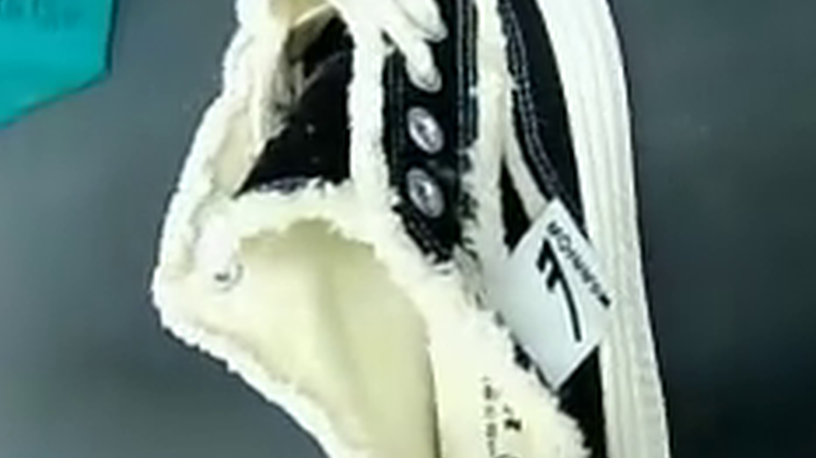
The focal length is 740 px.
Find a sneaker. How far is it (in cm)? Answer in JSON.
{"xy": [418, 235], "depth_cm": 14.8}
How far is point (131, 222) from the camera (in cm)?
37.9
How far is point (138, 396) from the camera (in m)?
0.375
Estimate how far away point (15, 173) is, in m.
0.487
